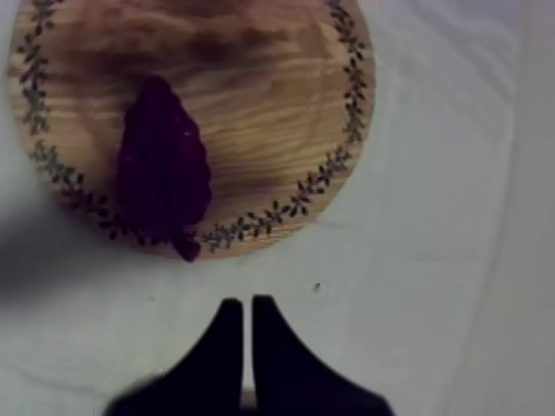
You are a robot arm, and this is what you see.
In this image, is the board @ (269, 99) over 620 mm away from the camera?
(a) Yes
(b) No

(b) No

How much more distant from the viewpoint is pixel (434, 383) than pixel (348, 117)?
(a) 264 mm
(b) 121 mm

(b) 121 mm

How far into the scene is the grapes @ (161, 164), counting from the camera?
(a) 147 mm
(b) 267 mm

(b) 267 mm

Which one is more distant from the lens: pixel (235, 54) or pixel (448, 368)?
(a) pixel (448, 368)
(b) pixel (235, 54)

(a) pixel (448, 368)

Pixel (90, 240): less than 120 mm from camera?
(a) Yes
(b) No

(b) No

Checking: how far is pixel (153, 141) from my camera right now?
(a) 173 mm
(b) 266 mm
(c) 112 mm

(b) 266 mm

